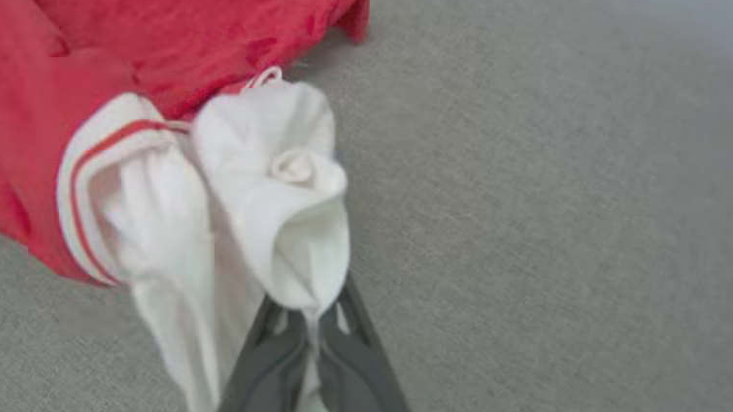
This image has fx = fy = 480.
Question: The spot at pixel column 45, row 293 or the spot at pixel column 727, row 230: which one is nearer the camera? Return JSON.
Answer: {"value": "spot at pixel column 45, row 293"}

Question: distance camera the spot at pixel column 521, row 147
Answer in inches. Return JSON.
Answer: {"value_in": 10.7}

Question: how far is it the spot at pixel column 727, row 230 to the spot at pixel column 366, row 69
Answer in inches. Return JSON.
Answer: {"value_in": 8.4}

Question: is the spot at pixel column 117, row 17 further away than 6 in from cam
Return JSON.
Answer: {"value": true}

Question: what is distance of the spot at pixel column 458, row 341 to the camera
Answer in inches. Return JSON.
Answer: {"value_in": 8.9}

Question: how far away is the spot at pixel column 366, row 69 from the camera in this shot
Answer in inches. Return JSON.
Answer: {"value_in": 11.0}

